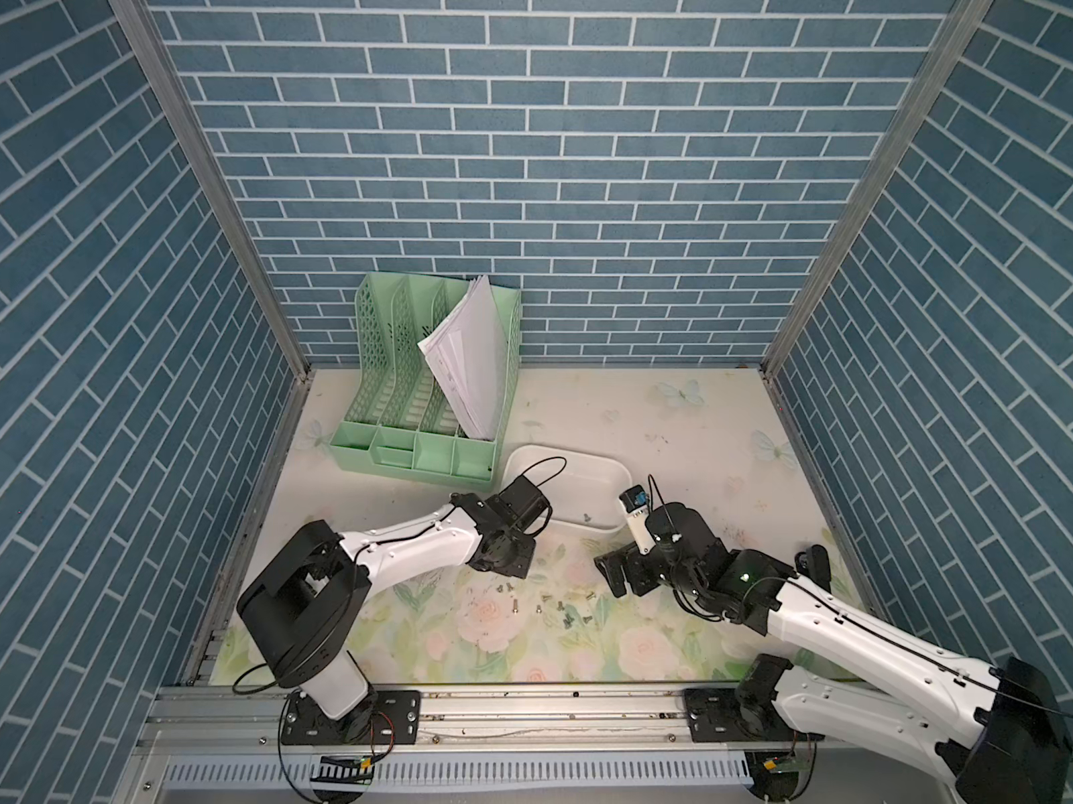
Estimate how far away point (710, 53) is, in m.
0.757
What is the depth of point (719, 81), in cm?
78.5
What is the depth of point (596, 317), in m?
1.158
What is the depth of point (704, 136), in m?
0.849
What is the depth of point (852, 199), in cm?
93.9
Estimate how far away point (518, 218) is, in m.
0.968
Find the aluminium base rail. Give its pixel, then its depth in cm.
(479, 745), 73.3 cm
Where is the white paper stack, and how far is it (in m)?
(465, 352), 0.923 m
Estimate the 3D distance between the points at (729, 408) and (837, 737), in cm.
70.9
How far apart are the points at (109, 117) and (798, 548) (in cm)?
130.6
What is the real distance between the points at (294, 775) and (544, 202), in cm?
101.7
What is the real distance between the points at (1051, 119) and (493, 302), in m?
0.838
